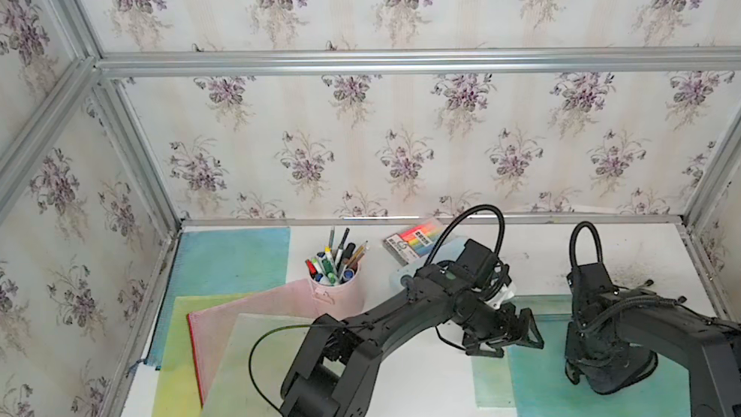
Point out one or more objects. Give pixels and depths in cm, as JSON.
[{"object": "yellow mesh document bag", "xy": [176, 409], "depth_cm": 94.1}, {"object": "blue mesh document bag", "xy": [206, 263], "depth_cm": 116.0}]
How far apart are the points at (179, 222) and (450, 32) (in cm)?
73.7
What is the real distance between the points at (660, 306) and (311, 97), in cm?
74.1
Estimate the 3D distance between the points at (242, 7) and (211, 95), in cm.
18.9
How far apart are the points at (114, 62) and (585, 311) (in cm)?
88.5
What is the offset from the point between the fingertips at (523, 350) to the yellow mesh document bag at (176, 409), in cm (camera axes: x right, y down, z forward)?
-60.4, 9.5, -3.9
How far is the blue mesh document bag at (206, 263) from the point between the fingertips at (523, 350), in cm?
68.1
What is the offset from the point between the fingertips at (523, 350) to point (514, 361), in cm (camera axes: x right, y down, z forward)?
-1.1, 2.5, 3.0
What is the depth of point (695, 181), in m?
1.216
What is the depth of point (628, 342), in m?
0.706
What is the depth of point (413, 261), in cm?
114.4
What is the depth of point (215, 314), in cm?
106.2
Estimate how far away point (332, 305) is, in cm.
100.7
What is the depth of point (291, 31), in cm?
95.7
